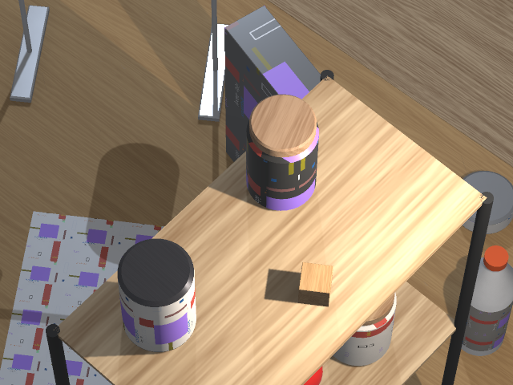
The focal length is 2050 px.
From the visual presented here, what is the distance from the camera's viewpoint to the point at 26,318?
9.000 ft

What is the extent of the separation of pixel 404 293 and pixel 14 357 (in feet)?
1.92

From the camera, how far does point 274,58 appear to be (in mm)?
2578

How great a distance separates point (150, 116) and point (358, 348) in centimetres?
69.4

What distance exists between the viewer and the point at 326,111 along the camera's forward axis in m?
2.19

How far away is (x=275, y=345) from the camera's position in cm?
205.3

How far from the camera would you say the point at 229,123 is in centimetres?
279.0

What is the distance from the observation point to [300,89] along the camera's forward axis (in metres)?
2.56

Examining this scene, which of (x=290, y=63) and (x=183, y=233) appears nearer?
(x=183, y=233)

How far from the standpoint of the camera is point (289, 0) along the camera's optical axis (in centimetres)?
389.5

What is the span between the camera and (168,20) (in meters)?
2.98

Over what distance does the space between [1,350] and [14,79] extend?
41.9 cm

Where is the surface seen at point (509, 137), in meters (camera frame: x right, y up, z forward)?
(0.462, 0.100, 3.748)

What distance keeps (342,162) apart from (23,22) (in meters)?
0.85

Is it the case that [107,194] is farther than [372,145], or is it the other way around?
[107,194]

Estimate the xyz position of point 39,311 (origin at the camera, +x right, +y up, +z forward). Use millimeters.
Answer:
(-291, -160, 2748)

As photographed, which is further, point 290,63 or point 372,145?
point 290,63

